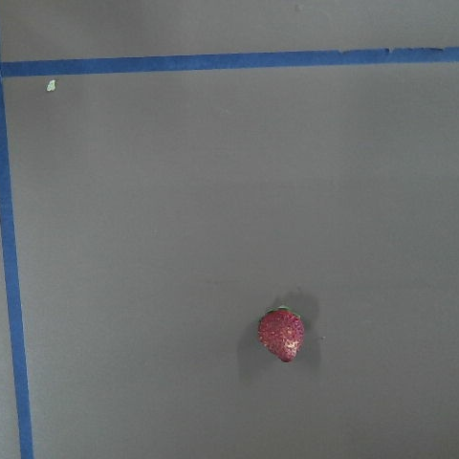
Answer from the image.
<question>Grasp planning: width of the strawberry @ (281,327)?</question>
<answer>It measures about 3.0 cm.</answer>
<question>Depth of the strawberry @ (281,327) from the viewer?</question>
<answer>That's 29.5 cm.</answer>
